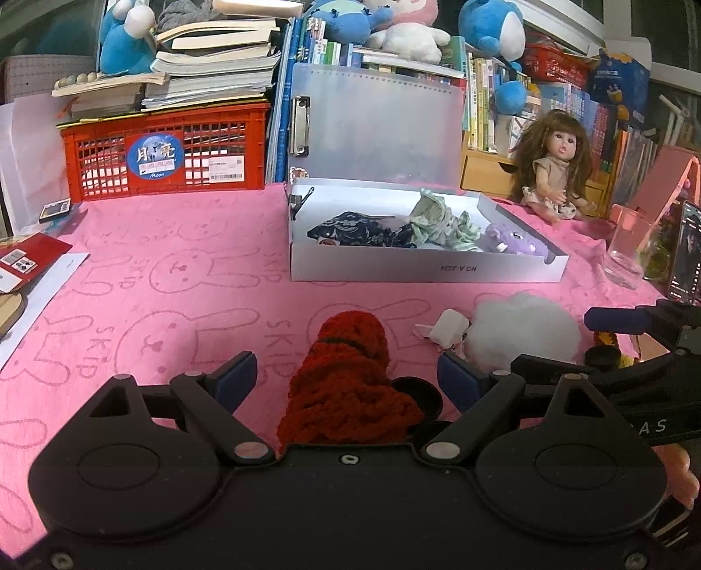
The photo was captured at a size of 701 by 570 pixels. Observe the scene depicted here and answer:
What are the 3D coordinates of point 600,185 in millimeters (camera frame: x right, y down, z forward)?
(686, -249, 671)

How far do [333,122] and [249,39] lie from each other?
0.651ft

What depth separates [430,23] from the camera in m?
0.53

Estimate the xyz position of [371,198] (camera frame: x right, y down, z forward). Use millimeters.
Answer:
(32, -113, 465)

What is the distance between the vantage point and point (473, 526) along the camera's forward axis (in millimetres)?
38

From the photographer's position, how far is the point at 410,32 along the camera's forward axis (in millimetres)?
513

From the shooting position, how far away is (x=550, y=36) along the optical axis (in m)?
0.62

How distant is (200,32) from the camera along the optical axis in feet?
1.17

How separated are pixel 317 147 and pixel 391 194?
0.15m

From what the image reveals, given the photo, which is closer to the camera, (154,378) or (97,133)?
(154,378)

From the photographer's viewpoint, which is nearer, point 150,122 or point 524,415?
point 524,415

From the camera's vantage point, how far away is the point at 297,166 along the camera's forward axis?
49.4cm

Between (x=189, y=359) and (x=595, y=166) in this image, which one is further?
(x=595, y=166)

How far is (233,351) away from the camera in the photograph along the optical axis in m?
0.20

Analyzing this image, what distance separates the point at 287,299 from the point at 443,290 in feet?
0.45

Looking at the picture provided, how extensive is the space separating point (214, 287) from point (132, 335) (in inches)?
3.23

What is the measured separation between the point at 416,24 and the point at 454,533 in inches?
29.29

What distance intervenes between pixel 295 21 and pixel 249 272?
423mm

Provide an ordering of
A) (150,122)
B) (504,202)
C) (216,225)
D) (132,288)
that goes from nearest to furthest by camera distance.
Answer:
(132,288), (216,225), (150,122), (504,202)

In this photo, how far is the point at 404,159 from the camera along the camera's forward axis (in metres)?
0.55

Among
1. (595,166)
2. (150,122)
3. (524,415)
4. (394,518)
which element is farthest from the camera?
(595,166)

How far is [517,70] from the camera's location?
0.60m

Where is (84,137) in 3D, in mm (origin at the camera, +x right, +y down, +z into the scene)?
(-454, -238, 383)
